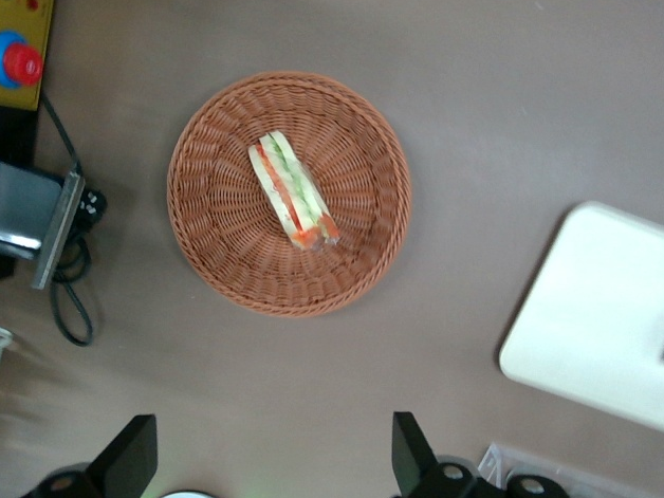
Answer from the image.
- the spot at (300, 164) further from lens than the spot at (526, 323)
True or false?
- false
- Depth to the spot at (238, 221), please.
- roughly 54.1 centimetres
- How far is the spot at (169, 385) from where the picture was taken?
- roughly 61.6 centimetres
- Please tell me the depth of the spot at (116, 394) as seen from the camera.
- roughly 62.1 centimetres
- How much distance separates the camera from the spot at (255, 67)?
- roughly 51.4 centimetres
